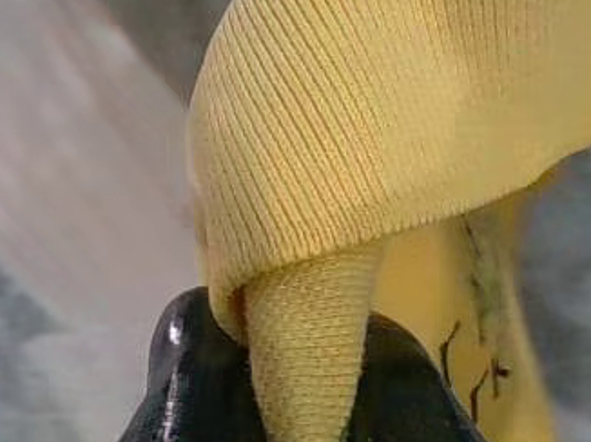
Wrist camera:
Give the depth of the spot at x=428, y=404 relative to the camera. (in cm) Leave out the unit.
6.6
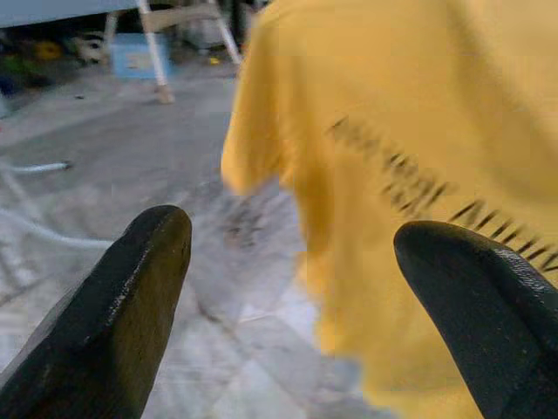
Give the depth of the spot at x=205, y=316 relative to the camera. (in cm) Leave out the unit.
90.2
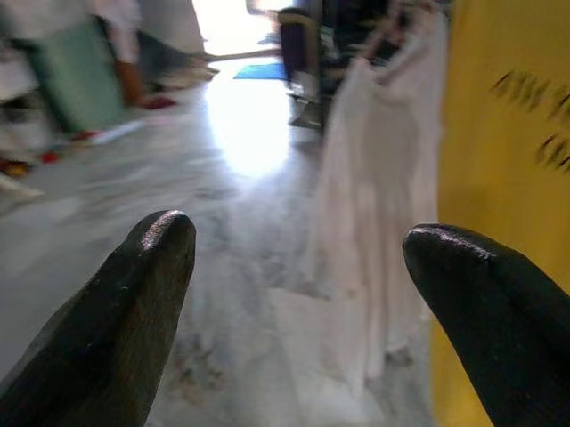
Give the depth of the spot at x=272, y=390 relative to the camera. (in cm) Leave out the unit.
80.9
